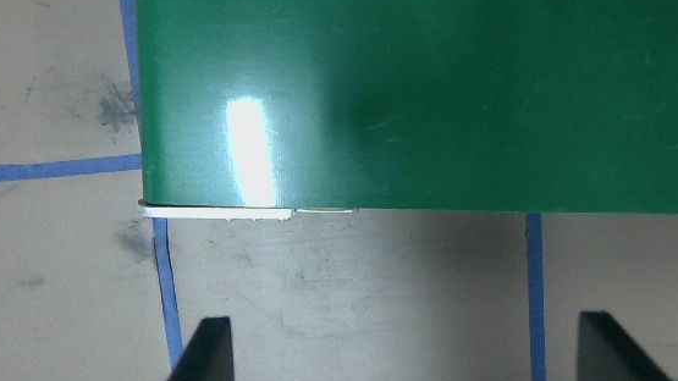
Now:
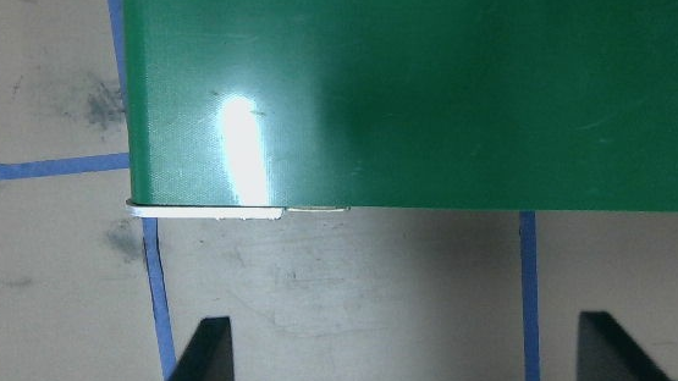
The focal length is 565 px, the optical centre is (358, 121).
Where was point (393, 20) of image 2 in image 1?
[402, 23]
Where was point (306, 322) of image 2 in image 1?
[313, 323]
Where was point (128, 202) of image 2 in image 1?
[141, 202]
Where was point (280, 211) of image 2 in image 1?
[289, 212]
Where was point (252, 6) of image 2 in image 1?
[263, 10]
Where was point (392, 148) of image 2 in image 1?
[400, 150]
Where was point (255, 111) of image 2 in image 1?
[266, 113]
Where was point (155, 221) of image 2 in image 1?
[165, 221]
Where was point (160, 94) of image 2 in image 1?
[172, 96]
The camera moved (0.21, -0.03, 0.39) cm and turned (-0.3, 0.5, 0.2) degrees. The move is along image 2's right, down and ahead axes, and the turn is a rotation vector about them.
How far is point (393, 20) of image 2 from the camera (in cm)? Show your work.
Same point in image 1: (402, 23)
Lens distortion: small
With the camera's turn undone = (402, 23) rotated by (0.3, -0.5, -0.2) degrees = (397, 20)
Parallax in x = 397 − 393 = 4 px, too small to triangulate
Depth ≈ 27.4 cm
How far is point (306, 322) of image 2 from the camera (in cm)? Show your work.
Same point in image 1: (313, 323)
Lens distortion: small
With the camera's turn undone = (313, 323) rotated by (0.3, -0.5, -0.2) degrees = (309, 320)
Parallax in x = 309 − 306 = 3 px, too small to triangulate
Depth ≈ 37.1 cm
